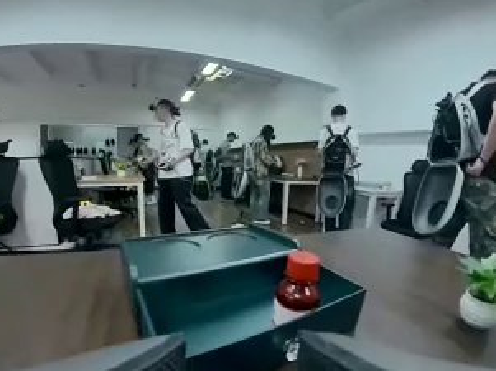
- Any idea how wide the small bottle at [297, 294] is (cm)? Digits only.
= 4
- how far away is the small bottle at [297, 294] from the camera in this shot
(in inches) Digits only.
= 9
